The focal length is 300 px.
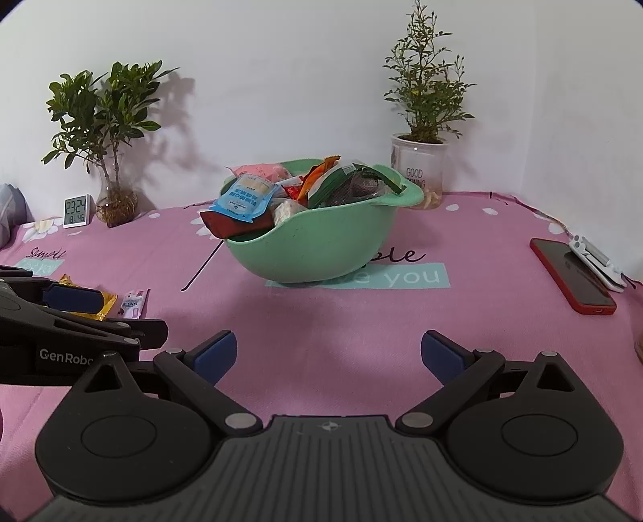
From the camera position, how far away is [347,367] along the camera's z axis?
0.731ft

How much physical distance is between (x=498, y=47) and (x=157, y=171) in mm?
714

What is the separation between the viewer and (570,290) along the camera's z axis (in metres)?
0.268

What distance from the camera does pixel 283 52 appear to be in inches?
16.43

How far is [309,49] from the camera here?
0.417m

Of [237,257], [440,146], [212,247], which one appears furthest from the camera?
[440,146]

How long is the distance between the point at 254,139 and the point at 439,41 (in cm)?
38.1

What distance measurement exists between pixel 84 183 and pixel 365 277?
66.4 cm

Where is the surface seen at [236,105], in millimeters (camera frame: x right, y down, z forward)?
(-164, -273, 465)

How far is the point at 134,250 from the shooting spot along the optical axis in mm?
395

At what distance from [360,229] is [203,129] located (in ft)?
1.326

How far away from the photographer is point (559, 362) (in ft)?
0.226

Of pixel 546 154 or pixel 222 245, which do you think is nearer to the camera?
pixel 222 245

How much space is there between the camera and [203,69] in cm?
42.1

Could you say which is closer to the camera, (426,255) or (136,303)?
(136,303)

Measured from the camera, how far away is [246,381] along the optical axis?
8.34 inches

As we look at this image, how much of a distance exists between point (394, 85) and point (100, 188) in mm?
649

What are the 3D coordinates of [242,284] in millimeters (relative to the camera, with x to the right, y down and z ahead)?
(-94, 26, 318)

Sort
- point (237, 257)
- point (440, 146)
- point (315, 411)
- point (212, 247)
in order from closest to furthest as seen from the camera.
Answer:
1. point (315, 411)
2. point (237, 257)
3. point (212, 247)
4. point (440, 146)

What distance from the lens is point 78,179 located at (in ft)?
1.649

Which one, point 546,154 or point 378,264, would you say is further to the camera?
point 546,154

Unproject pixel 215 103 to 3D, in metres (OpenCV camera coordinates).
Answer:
(-0.204, -0.280, 0.460)

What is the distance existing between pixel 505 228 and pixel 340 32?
0.421 metres
